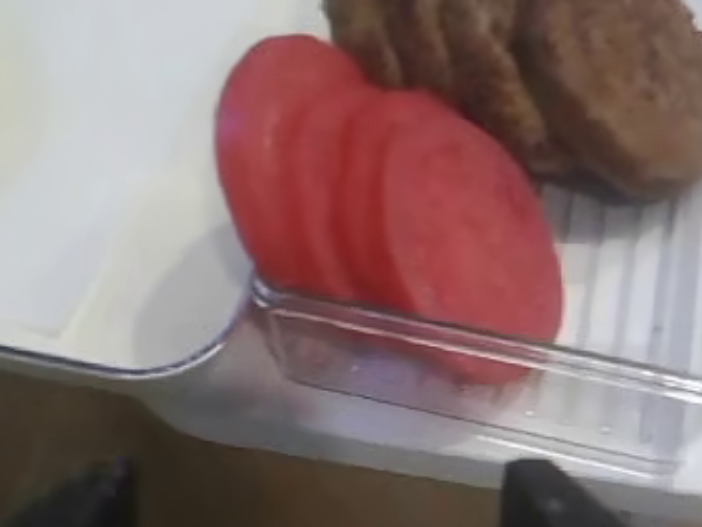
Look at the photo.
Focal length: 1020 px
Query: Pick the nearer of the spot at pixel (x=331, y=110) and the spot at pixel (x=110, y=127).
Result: The spot at pixel (x=331, y=110).
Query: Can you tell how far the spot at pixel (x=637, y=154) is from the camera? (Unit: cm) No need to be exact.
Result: Depth: 32 centimetres.
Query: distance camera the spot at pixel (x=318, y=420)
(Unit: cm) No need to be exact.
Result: Its depth is about 30 centimetres.
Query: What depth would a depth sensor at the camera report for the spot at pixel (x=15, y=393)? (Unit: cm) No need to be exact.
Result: Looks like 121 centimetres.
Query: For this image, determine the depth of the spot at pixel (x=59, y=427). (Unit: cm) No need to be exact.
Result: I'd say 119 centimetres.
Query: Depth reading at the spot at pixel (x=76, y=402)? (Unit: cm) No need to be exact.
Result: The camera is 121 centimetres from the spot at pixel (x=76, y=402).
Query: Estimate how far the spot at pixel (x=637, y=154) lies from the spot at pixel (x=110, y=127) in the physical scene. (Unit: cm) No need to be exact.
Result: 18 centimetres
